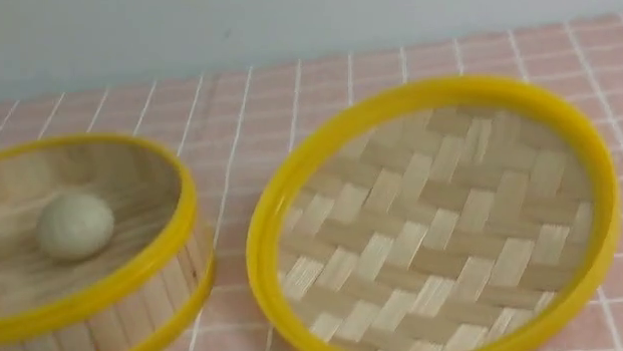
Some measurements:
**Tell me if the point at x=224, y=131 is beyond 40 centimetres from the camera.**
yep

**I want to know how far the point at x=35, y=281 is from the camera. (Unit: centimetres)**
~59.2 centimetres

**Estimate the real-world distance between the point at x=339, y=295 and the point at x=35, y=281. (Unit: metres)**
~0.204 metres

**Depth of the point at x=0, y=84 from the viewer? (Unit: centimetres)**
~90.6 centimetres

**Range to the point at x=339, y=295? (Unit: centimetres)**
~55.6 centimetres

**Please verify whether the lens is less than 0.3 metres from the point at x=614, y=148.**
nope

